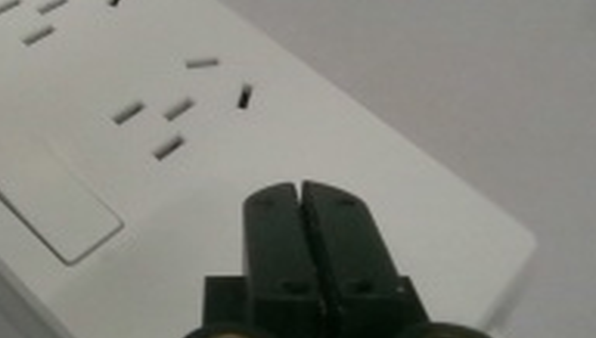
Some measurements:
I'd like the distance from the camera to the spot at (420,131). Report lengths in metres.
0.192 metres
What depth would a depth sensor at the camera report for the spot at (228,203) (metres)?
0.135 metres
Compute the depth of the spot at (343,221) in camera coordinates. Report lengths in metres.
0.094 metres
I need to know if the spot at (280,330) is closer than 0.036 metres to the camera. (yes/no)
No
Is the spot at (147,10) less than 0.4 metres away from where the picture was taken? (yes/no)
Yes
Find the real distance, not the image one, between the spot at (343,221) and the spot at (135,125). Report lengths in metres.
0.065 metres
